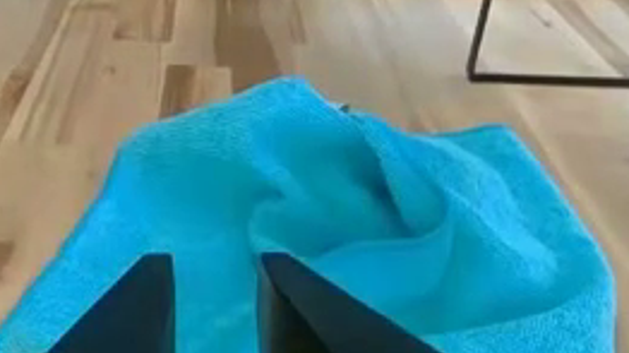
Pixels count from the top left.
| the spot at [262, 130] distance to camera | 35cm |
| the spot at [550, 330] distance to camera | 31cm |
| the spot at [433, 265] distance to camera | 32cm |
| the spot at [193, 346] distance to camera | 30cm |
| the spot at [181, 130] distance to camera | 36cm |
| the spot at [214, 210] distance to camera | 35cm |
